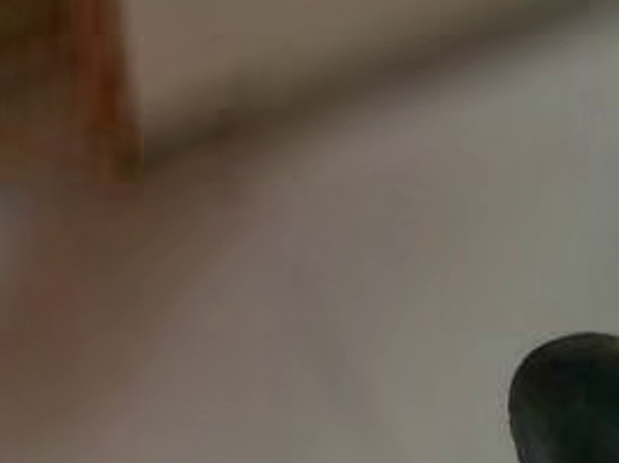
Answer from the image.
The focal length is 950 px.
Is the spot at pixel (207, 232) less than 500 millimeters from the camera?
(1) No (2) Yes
1
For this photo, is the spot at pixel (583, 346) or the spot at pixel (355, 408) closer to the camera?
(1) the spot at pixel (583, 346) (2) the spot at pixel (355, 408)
1
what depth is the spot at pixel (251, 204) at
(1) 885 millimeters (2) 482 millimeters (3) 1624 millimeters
1
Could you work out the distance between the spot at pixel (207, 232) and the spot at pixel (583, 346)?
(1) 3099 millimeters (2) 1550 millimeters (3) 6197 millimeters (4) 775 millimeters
4
